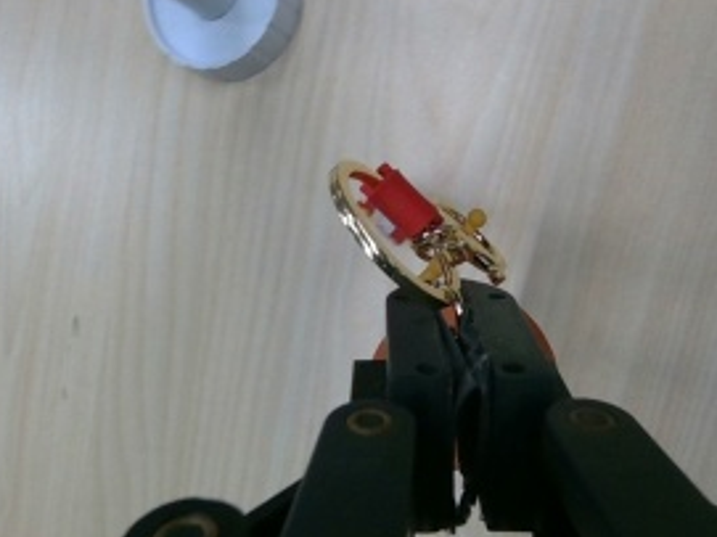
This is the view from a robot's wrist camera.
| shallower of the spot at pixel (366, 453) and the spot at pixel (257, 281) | the spot at pixel (366, 453) |
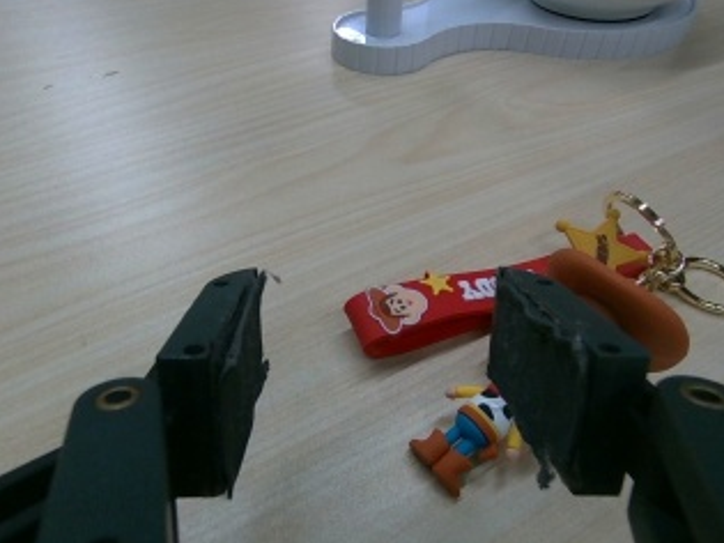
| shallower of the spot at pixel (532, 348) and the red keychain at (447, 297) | the spot at pixel (532, 348) |
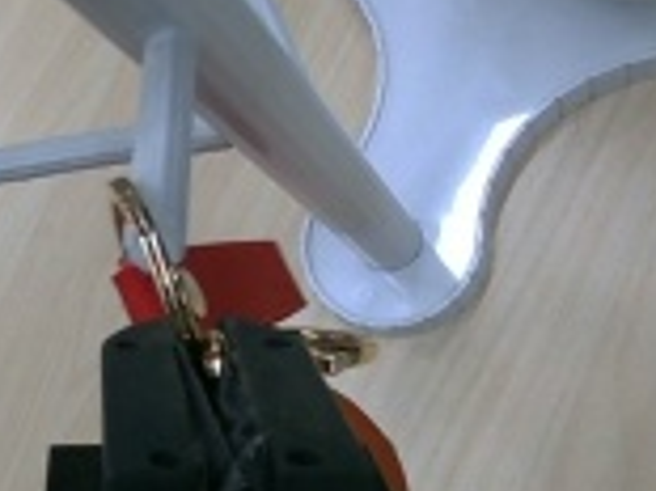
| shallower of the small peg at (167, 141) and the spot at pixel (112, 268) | the small peg at (167, 141) |
